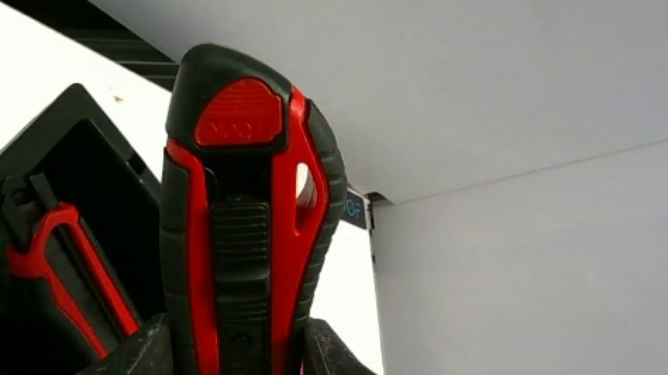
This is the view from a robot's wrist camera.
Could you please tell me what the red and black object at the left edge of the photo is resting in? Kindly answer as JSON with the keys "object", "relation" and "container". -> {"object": "red and black object at the left edge", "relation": "in", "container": "black tray"}
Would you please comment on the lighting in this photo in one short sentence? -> The lighting is uneven, with the white surface overexposed and the black areas very dark.
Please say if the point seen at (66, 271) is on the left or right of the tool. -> left
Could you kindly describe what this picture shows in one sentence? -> A red and black utility knife is held up close to the camera, with a black tray holding another red and black item on a white surface and a plain grey wall behind.
